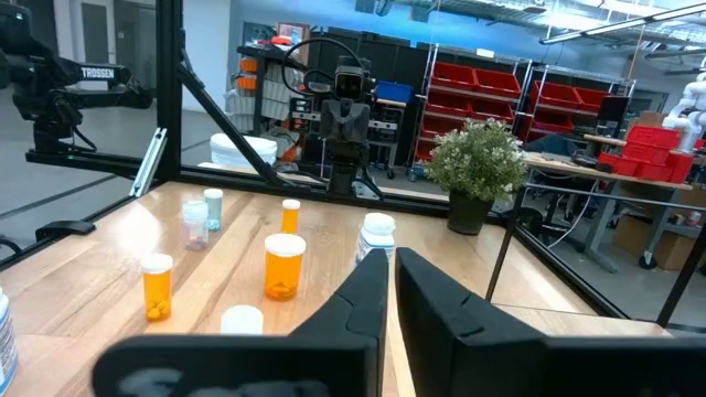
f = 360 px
From the camera's point of view, does the white bottle @ (376,237) need to move closer or farther to get to the white cap @ (241,319)? Format: JSON
=> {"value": "closer"}
Getting the white bottle @ (376,237) to the white cap @ (241,319) means moving it which way on screen, right or left? Format: JSON
=> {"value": "left"}
Which way across the photo must the white bottle @ (376,237) be dragged so that it reaches the small orange bottle @ (158,264)? Answer right or left. Format: JSON
=> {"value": "left"}
Hey, in this wrist-cam shot, is the white cap @ (241,319) down or up from the white bottle @ (376,237)? Format: JSON
=> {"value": "down"}
